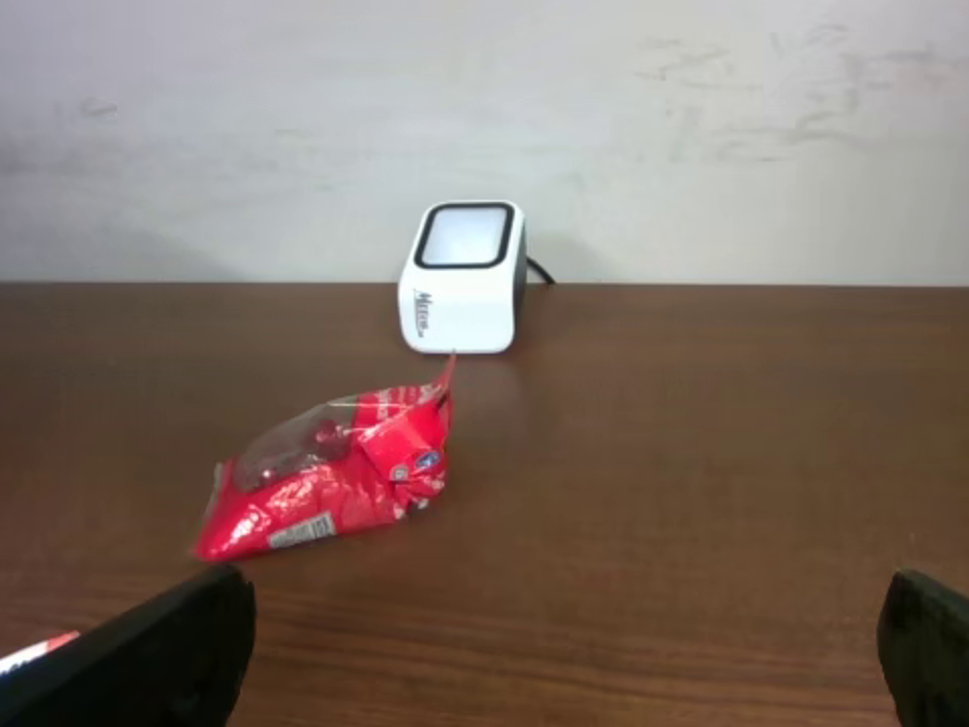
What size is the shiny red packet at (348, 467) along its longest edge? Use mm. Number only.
138
